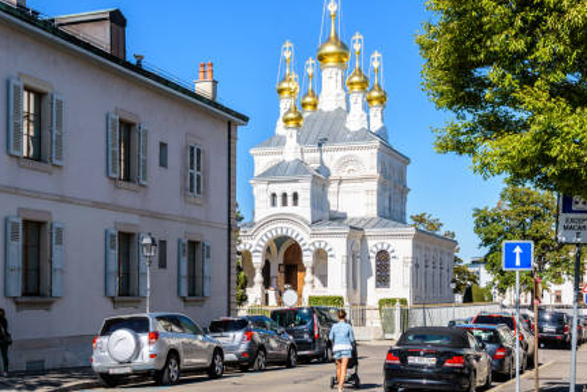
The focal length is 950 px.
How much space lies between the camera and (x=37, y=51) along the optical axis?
2361 cm

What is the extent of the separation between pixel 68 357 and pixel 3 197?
4795 mm

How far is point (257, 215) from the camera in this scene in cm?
7914

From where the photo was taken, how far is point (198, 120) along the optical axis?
3270cm

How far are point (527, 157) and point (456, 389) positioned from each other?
6.89m

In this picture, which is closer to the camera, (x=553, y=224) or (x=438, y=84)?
(x=438, y=84)

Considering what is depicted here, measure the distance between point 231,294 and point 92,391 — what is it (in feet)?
50.4

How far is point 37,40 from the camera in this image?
77.3ft

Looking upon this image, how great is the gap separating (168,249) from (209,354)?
863 centimetres

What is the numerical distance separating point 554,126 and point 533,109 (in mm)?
607

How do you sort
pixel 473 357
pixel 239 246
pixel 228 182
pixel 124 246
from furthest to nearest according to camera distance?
1. pixel 239 246
2. pixel 228 182
3. pixel 124 246
4. pixel 473 357

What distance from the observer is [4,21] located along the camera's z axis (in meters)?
22.0

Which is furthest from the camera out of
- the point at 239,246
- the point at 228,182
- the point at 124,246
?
the point at 239,246

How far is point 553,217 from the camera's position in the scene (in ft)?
250

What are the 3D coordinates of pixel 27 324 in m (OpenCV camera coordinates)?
(-6.40, 3.09, 22.79)

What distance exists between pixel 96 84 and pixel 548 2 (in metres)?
16.6

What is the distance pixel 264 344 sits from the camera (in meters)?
26.0

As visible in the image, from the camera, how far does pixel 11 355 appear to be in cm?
2188

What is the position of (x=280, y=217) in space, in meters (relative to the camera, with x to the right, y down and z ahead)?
(-1.01, 1.69, 74.11)

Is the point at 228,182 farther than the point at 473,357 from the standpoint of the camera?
Yes

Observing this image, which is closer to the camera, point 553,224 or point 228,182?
point 228,182

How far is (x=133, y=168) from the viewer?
28.4 metres

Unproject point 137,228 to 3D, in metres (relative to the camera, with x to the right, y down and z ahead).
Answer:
(-4.65, 0.98, 28.25)
